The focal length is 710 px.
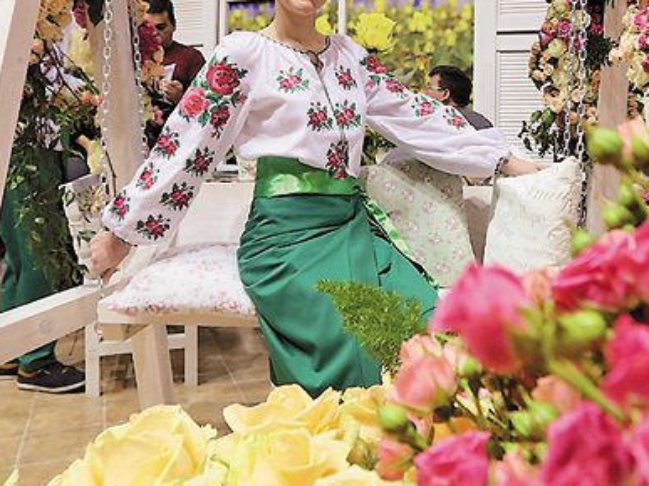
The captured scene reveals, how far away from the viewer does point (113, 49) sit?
210cm

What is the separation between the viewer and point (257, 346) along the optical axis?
3.86m

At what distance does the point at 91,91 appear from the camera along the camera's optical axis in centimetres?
225

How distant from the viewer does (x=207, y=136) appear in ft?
5.94

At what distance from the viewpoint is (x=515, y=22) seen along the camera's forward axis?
446 centimetres

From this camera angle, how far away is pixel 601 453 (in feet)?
0.88

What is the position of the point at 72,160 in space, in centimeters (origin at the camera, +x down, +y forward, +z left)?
(-41, 356, 114)

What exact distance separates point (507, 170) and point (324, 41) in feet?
2.01

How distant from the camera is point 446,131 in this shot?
1.89 metres

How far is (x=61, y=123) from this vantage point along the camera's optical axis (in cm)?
225

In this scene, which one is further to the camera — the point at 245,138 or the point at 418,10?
the point at 418,10

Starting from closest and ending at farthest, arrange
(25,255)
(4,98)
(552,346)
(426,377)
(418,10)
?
1. (552,346)
2. (426,377)
3. (4,98)
4. (25,255)
5. (418,10)

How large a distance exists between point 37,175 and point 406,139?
99 centimetres

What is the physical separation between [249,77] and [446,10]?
3.32 metres

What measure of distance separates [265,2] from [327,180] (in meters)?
3.75

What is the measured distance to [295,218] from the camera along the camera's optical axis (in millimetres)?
1815

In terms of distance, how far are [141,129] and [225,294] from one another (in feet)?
2.21

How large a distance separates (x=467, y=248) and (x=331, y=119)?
1.68 feet

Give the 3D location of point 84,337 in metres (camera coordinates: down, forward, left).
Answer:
(0.40, 3.47, 1.03)

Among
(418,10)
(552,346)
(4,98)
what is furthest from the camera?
(418,10)

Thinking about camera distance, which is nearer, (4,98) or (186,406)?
(4,98)

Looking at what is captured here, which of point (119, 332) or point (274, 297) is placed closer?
point (274, 297)

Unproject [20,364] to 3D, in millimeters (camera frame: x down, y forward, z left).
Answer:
(500, 3464, 1275)
